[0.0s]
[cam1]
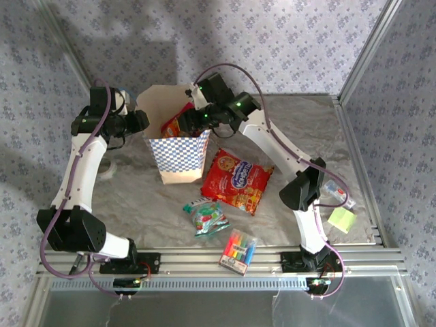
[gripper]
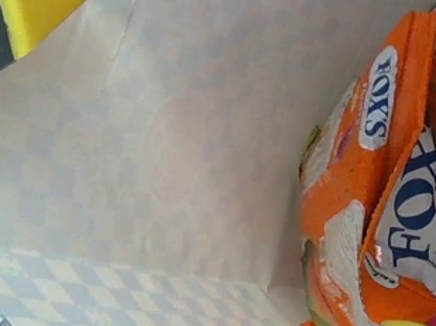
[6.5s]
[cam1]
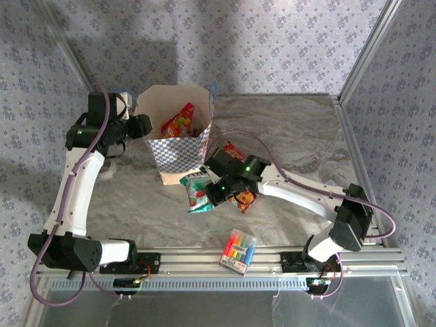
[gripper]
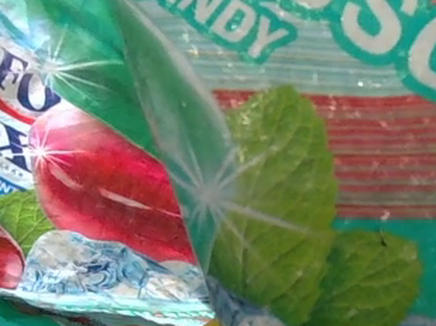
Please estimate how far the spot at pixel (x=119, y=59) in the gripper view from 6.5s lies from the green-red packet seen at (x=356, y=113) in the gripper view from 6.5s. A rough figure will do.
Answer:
approximately 4 centimeters
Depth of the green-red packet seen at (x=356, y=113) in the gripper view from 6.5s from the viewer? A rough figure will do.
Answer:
approximately 6 centimeters
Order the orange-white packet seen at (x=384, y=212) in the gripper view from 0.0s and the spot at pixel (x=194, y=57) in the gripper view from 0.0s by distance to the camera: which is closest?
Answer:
the orange-white packet seen at (x=384, y=212) in the gripper view from 0.0s
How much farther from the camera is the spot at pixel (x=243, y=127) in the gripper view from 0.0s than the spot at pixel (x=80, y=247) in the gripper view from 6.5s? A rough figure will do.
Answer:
20 centimeters
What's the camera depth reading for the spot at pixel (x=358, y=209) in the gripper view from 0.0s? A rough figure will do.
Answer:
approximately 21 centimeters
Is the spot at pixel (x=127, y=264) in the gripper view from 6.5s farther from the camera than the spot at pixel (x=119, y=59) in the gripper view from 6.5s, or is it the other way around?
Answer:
the spot at pixel (x=127, y=264) in the gripper view from 6.5s
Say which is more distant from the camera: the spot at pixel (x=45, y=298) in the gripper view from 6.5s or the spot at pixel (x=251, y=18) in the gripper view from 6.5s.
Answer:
the spot at pixel (x=45, y=298) in the gripper view from 6.5s
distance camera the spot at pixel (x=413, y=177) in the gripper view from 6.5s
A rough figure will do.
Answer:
approximately 6 centimeters
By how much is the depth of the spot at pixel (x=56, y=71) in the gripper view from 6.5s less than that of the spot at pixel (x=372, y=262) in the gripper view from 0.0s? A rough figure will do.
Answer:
12 centimeters
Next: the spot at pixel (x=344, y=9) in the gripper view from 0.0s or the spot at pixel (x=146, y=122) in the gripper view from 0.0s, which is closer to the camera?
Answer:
the spot at pixel (x=146, y=122) in the gripper view from 0.0s
